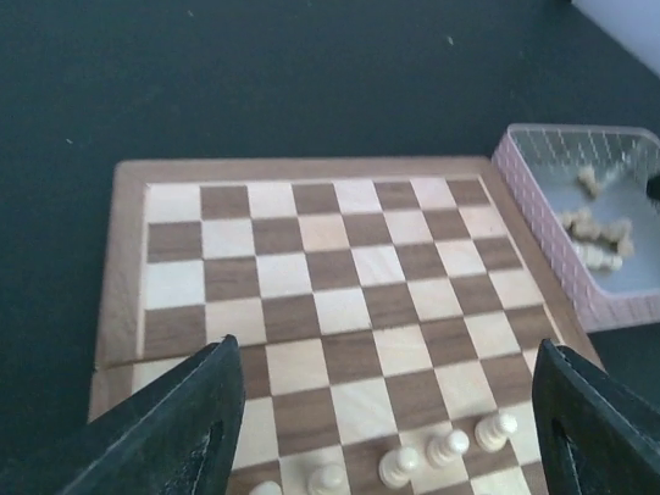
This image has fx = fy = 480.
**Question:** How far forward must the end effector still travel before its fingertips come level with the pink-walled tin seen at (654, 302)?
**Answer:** 8.1 inches.

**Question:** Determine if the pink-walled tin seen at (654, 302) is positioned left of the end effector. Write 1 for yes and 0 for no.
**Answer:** 0

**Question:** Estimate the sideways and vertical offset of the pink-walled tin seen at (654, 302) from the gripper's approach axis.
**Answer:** 7.3 inches to the right, then 5.4 inches down.

